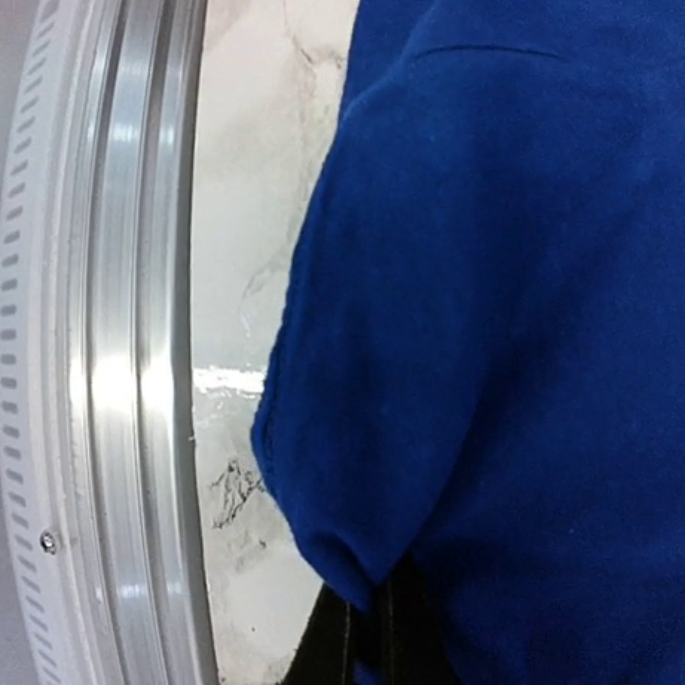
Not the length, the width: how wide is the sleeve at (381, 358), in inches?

1.7 inches.

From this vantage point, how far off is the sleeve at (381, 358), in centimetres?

9.8 centimetres.

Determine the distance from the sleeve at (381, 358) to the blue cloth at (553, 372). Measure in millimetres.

33 millimetres.

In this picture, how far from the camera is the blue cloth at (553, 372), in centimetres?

9.2 centimetres.

